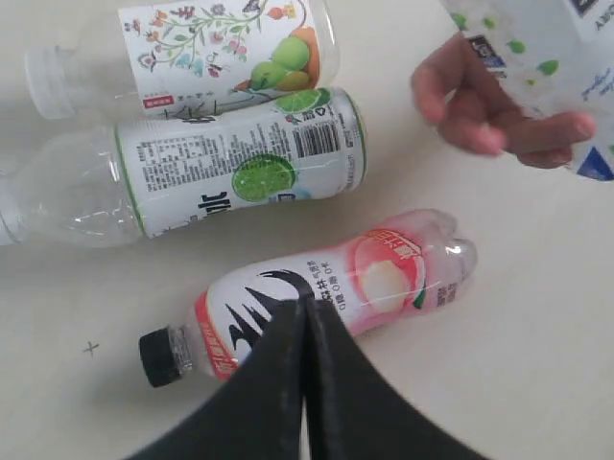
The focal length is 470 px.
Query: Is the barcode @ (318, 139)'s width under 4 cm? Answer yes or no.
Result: yes
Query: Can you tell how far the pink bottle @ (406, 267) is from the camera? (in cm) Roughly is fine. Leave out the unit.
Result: 28
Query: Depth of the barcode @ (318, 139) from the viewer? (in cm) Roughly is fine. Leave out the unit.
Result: 27
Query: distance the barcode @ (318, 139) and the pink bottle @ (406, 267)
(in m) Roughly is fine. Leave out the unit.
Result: 0.09
